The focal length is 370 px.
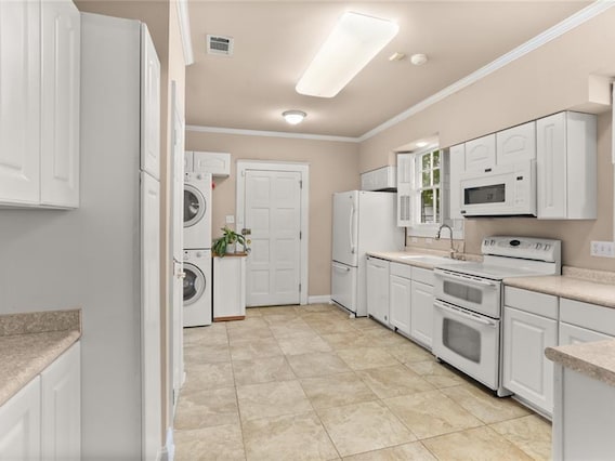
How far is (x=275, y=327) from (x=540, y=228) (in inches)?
120

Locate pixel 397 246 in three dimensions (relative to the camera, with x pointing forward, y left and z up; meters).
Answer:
(5.14, -1.26, -0.22)

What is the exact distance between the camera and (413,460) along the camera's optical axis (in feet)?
6.54

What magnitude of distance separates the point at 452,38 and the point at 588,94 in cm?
101

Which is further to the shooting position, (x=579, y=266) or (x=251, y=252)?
(x=251, y=252)

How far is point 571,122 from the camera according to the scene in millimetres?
2528

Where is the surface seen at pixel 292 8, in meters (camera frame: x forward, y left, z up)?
(2.44, 0.09, 1.46)

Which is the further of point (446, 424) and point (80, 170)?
point (446, 424)

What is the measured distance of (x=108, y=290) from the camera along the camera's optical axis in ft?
4.83

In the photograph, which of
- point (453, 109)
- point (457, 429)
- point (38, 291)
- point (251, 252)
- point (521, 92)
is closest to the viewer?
point (38, 291)

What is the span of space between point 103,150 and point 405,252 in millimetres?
4117

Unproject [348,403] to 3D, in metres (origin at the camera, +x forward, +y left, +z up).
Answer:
(2.64, -0.29, -1.23)

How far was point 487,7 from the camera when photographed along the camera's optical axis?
7.68ft

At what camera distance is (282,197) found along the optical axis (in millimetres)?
5760

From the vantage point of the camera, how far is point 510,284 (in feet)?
8.34

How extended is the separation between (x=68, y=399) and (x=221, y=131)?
470 cm

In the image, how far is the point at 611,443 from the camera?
861 mm

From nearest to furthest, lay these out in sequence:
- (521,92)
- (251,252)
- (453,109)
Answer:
(521,92), (453,109), (251,252)

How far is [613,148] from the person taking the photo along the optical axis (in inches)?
93.5

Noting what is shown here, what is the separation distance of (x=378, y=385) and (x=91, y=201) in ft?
7.89

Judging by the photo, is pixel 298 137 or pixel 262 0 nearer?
pixel 262 0

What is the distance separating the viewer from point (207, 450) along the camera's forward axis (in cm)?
211

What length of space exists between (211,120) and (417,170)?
113 inches
